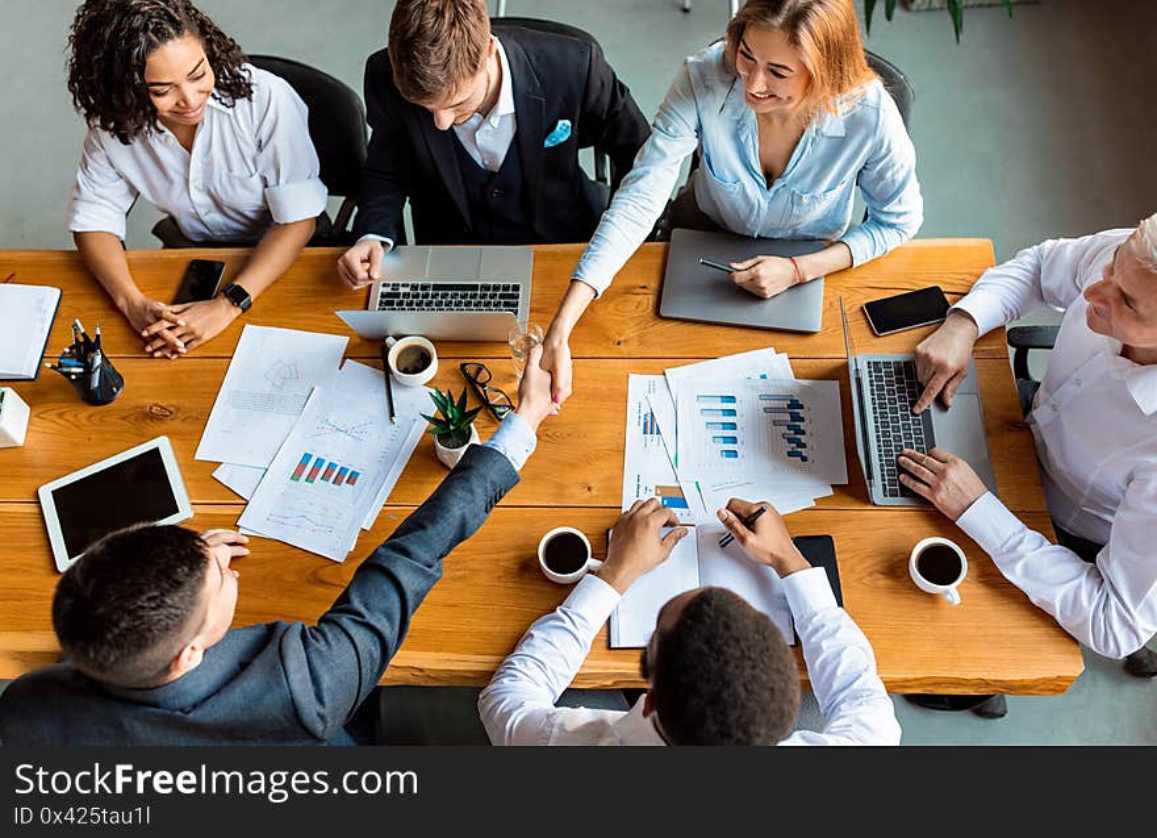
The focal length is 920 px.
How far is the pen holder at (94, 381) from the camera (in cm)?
185.9
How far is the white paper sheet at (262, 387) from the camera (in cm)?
188.0
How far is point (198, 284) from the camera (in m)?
2.039
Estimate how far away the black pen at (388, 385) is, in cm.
183.7
